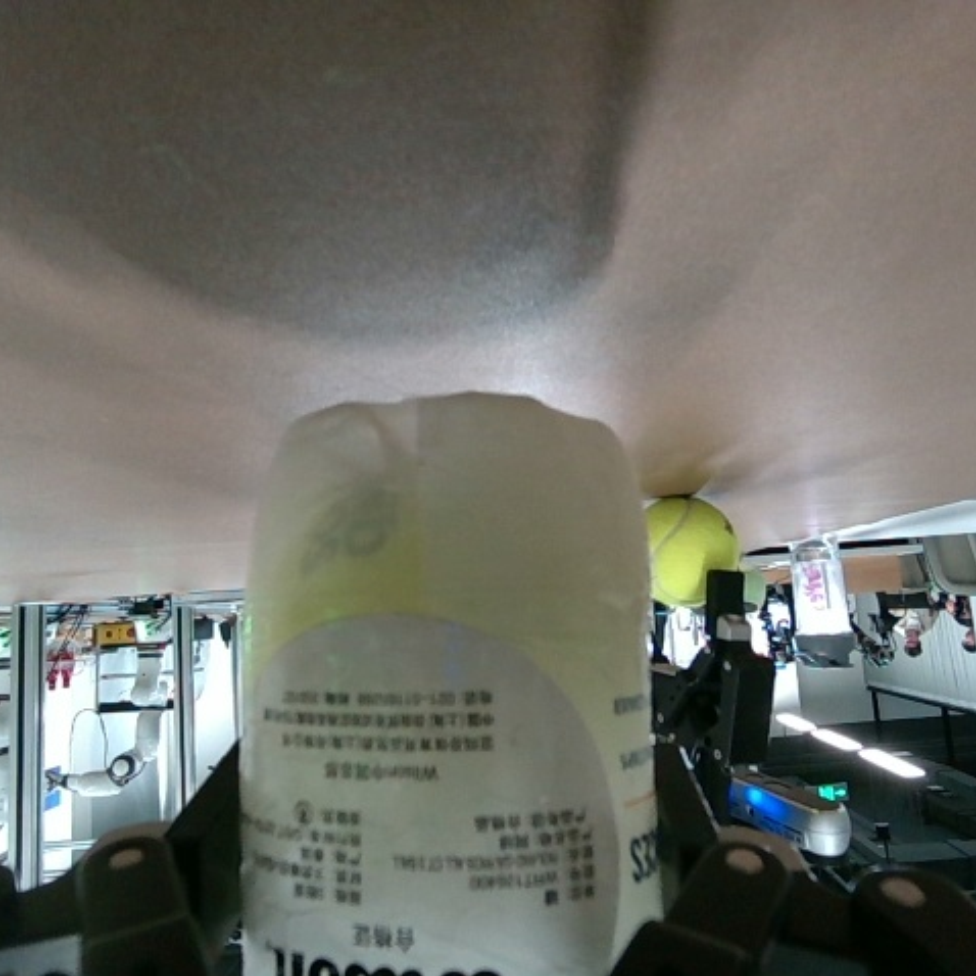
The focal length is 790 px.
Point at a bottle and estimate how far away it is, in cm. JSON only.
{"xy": [448, 756], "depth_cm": 11.2}
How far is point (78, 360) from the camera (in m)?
0.173
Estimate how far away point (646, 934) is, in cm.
8.8
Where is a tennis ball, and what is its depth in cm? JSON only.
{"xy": [693, 540], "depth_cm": 45.6}
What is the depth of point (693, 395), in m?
0.240
